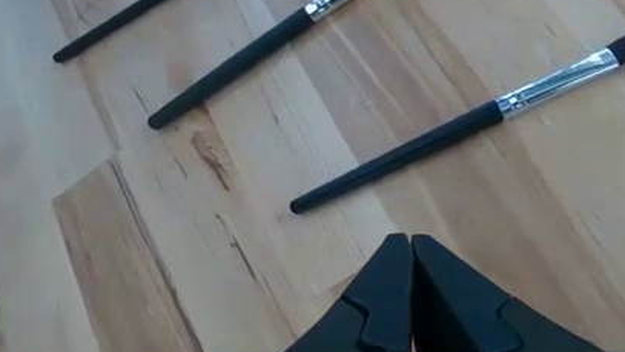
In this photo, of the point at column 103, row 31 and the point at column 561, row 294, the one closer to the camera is the point at column 561, row 294.
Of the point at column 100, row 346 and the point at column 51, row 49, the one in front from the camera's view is the point at column 100, row 346.
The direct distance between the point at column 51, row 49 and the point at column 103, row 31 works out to 0.033 metres.
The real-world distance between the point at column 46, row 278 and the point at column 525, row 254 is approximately 0.199 metres.
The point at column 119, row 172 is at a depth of 0.226 metres.
